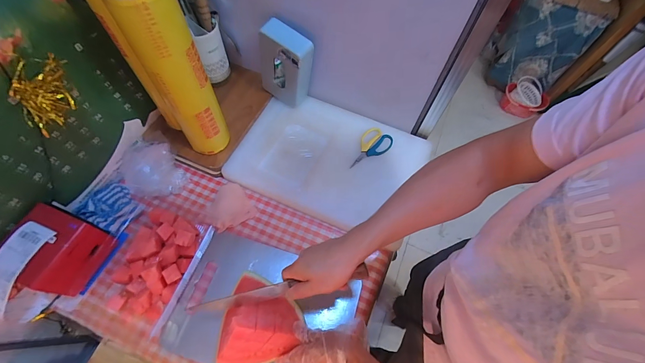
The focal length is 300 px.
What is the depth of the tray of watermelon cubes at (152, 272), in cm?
58.4
